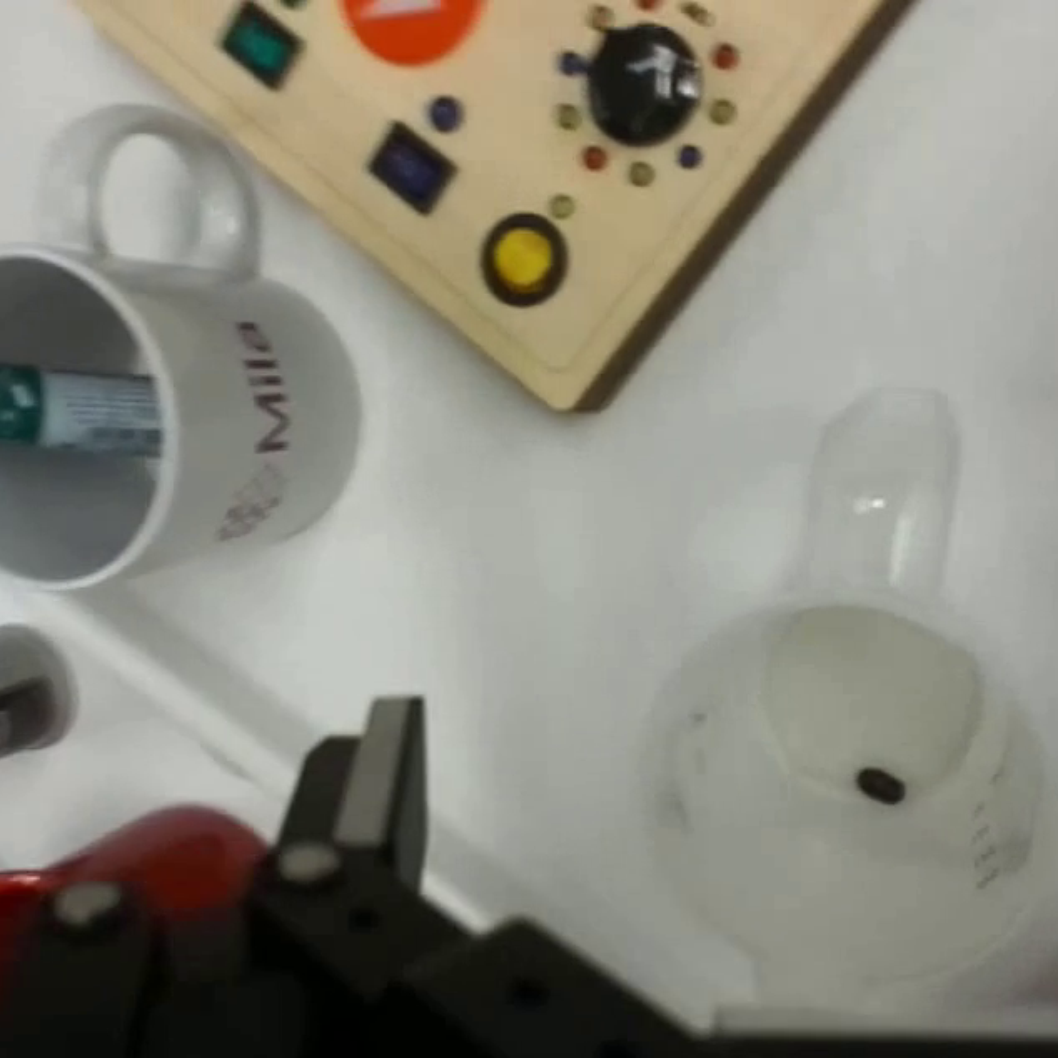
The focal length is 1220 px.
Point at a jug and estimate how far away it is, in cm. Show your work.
Pixel: (855, 851)
Edge pixels: (647, 761), (990, 669)
Apparent span = √((990 − 647)² + (761 − 669)²) = 355 px
Real span ≈ 9.5 cm
Distance from the camera = focal length × real span ÷ apparent span = 1220 × 9.5 ÷ 355 = 32.6 cm
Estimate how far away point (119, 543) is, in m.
0.319
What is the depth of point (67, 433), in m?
0.308
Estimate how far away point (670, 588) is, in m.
0.342
